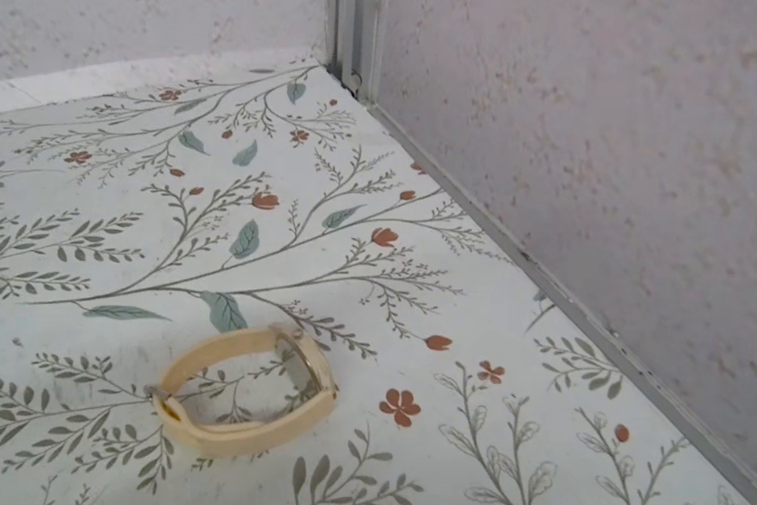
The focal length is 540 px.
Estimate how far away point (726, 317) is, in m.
0.256
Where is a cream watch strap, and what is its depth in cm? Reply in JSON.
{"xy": [259, 435], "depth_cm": 19.3}
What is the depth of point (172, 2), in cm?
42.5
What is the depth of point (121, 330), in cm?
24.8
